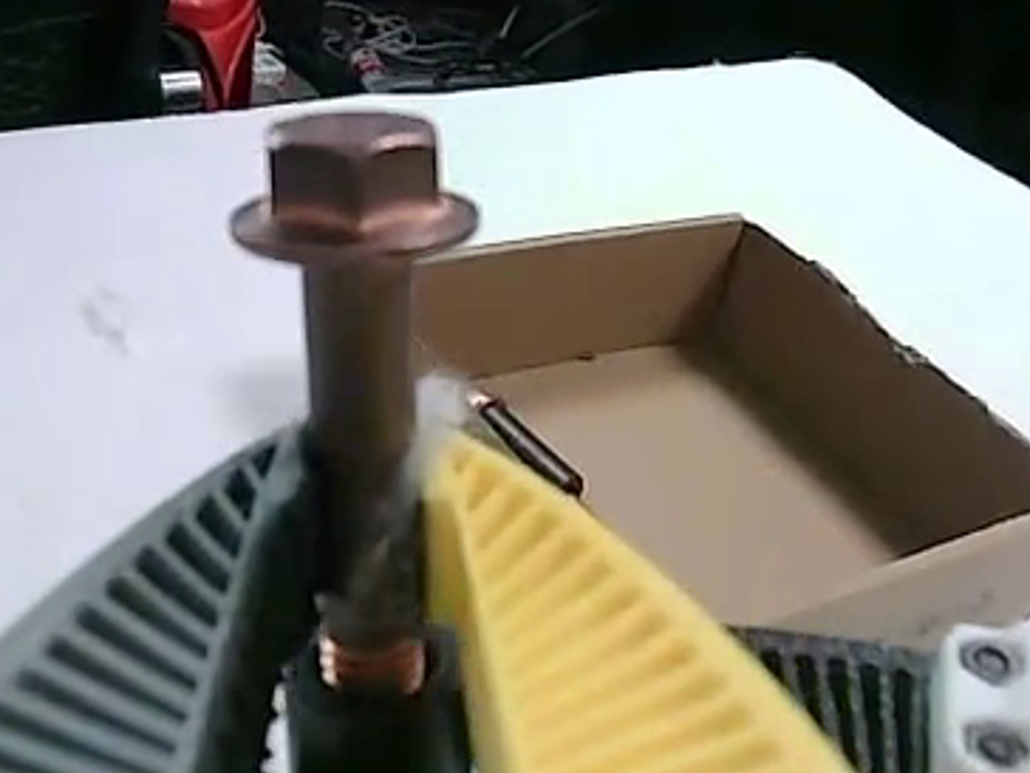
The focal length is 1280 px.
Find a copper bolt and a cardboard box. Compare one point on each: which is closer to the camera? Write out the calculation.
Copper bolt: at (352, 236), depth ≈ 10.9 cm
Cardboard box: at (946, 409), depth ≈ 35.4 cm
Comparison: 10.9 < 35.4
Answer: copper bolt
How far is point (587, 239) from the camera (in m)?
0.378
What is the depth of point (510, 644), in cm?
9.8
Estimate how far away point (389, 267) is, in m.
0.113
